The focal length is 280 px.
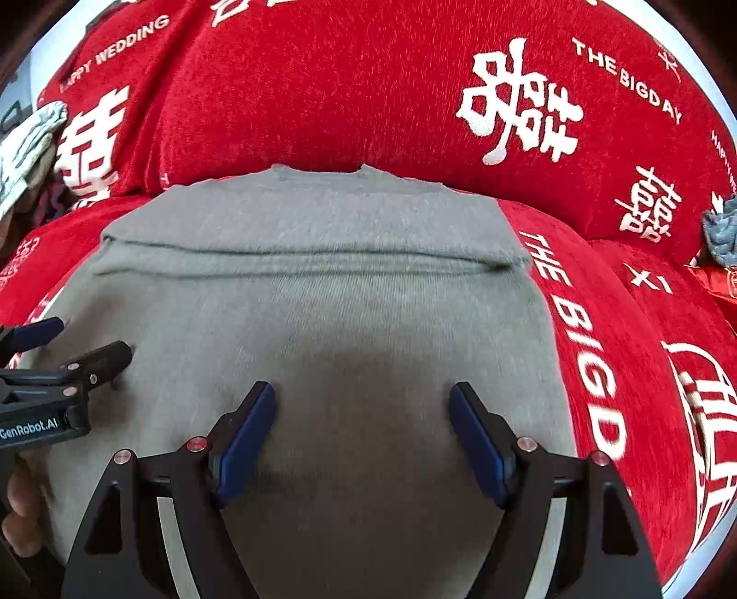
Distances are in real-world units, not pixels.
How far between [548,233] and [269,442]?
0.348 meters

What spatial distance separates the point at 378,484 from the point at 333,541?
0.028 meters

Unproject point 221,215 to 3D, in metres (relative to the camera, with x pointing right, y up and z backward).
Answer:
(-0.124, 0.087, -0.218)

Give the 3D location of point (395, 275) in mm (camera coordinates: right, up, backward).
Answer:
(21, 24, -173)

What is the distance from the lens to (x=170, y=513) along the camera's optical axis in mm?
73

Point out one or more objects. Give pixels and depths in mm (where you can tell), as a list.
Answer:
- grey knitted sweater (322, 304): 155 mm
- blue-grey cloth (721, 230)
- red sofa cover (322, 92): 278 mm

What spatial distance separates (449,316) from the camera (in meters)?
0.151

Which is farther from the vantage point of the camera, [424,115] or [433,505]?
[424,115]

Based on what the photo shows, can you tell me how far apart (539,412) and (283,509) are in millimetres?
118

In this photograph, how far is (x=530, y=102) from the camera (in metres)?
0.244

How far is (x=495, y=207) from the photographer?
0.268 m

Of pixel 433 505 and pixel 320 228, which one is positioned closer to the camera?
pixel 433 505

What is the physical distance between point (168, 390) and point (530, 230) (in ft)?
1.175

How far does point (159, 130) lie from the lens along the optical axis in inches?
12.89

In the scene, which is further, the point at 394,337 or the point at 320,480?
the point at 394,337

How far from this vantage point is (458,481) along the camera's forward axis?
91mm

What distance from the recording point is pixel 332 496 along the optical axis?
8.8cm

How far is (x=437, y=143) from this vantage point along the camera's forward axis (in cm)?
30.8
